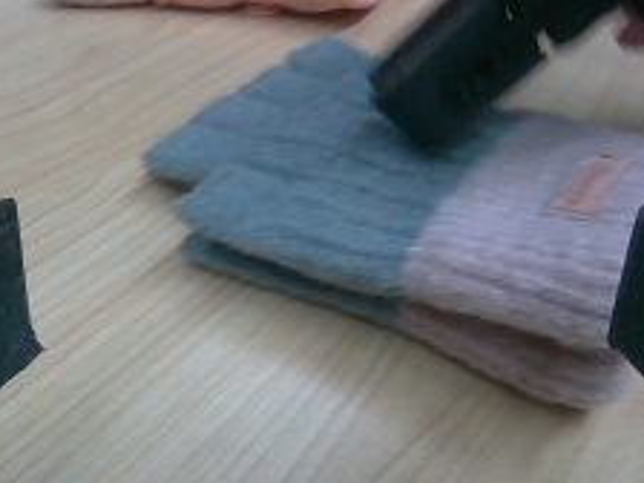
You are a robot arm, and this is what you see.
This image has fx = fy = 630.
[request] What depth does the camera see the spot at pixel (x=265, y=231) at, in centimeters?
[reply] 17
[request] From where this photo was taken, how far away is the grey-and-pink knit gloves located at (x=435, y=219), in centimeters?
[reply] 16
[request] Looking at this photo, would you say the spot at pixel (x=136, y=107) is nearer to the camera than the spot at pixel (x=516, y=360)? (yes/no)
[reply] No
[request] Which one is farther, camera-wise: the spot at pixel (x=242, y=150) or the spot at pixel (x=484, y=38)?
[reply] spot at pixel (x=242, y=150)
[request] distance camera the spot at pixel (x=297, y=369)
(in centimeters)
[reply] 16
